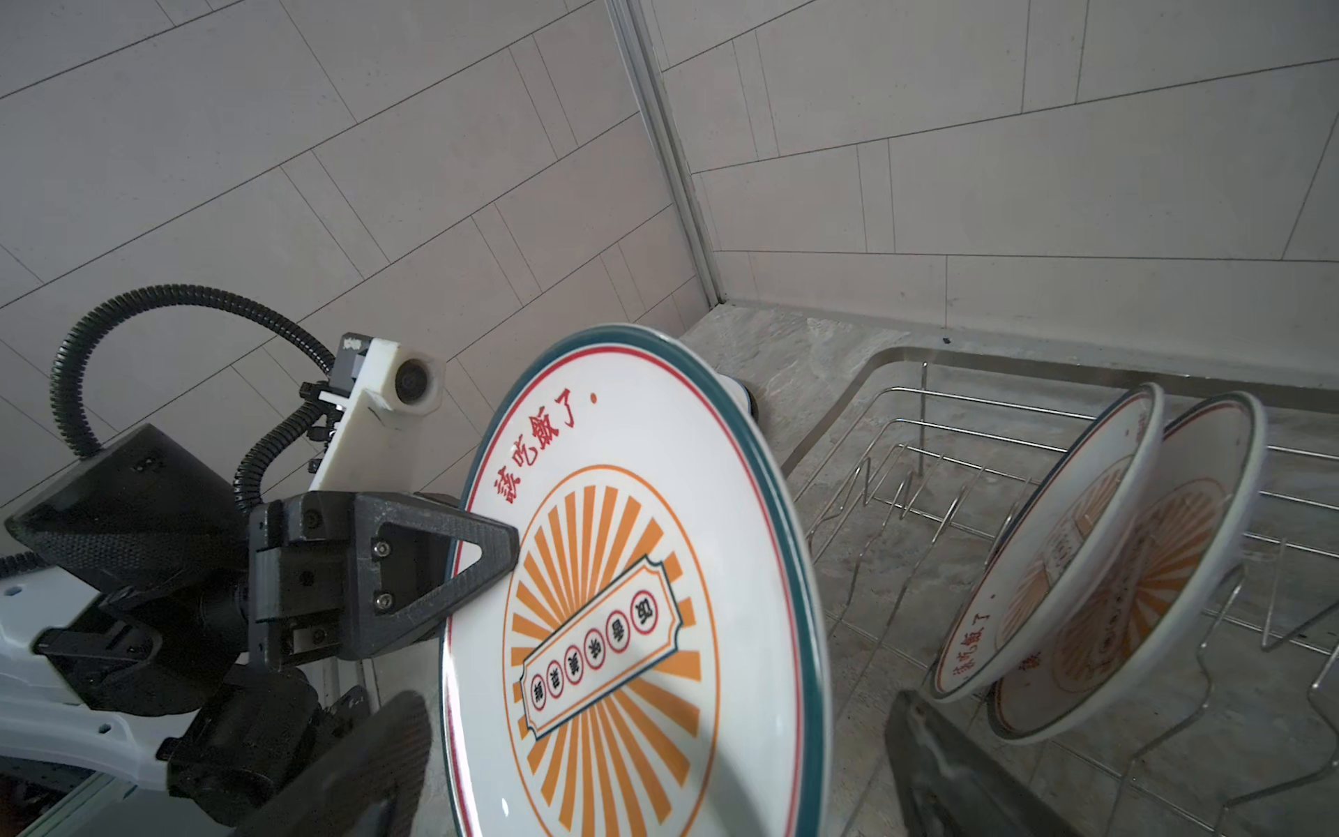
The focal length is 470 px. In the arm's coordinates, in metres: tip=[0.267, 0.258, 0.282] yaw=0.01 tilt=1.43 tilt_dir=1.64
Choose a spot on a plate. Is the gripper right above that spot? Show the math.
Plate: at (639, 704)
Where the gripper would land: (681, 775)
Gap right in the picture ≈ -0.011 m
Gap up in the picture ≈ 0.018 m
Picture right, in the arm's axes = (cos(yaw), sin(yaw)) = (cos(0.01), sin(0.01)) = (1.000, 0.010)
Picture up, in the arm's axes = (-sin(yaw), cos(yaw)) = (-0.010, 1.000)
Move = gap right × picture right + gap up × picture up = -0.011 × (1.000, 0.010) + 0.018 × (-0.010, 1.000) = (-0.011, 0.018) m
Goal = tip + move = (0.267, 0.258) + (-0.011, 0.018) = (0.256, 0.276) m
Length of the move = √((-0.011)² + 0.018²) = 0.021 m
Lined up (within 0.02 m)? 0.021 ≥ 0.02, so no
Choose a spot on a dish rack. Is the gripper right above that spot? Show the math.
Dish rack: at (890, 475)
Where the gripper would land: (681, 775)
Gap right in the picture ≈ 0.153 m
Gap up in the picture ≈ 0.293 m
Picture right, in the arm's axes = (cos(yaw), sin(yaw)) = (cos(0.01), sin(0.01)) = (1.000, 0.010)
Picture up, in the arm's axes = (-sin(yaw), cos(yaw)) = (-0.010, 1.000)
Move = gap right × picture right + gap up × picture up = 0.153 × (1.000, 0.010) + 0.293 × (-0.010, 1.000) = (0.150, 0.295) m
Goal = tip + move = (0.267, 0.258) + (0.150, 0.295) = (0.417, 0.553) m
Length of the move = √(0.150² + 0.295²) = 0.331 m
Lined up (within 0.02 m)? 0.331 ≥ 0.02, so no
